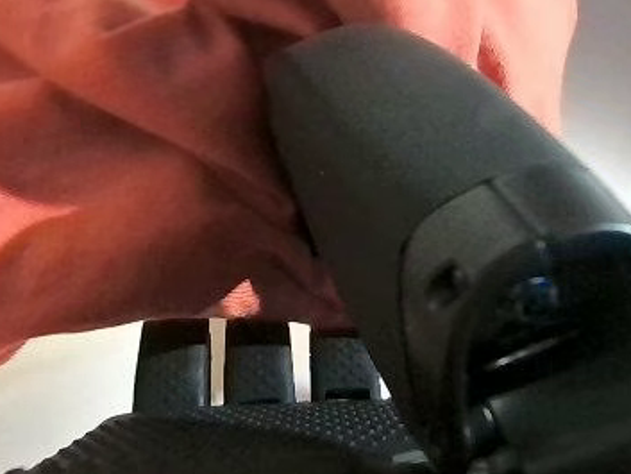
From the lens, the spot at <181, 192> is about 91 millimetres away.
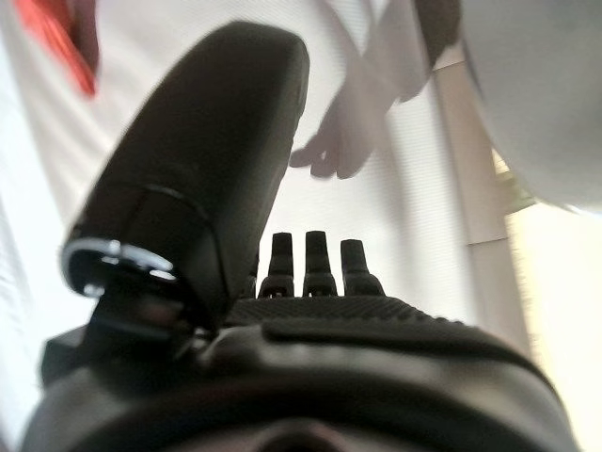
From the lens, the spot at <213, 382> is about 49 millimetres away.
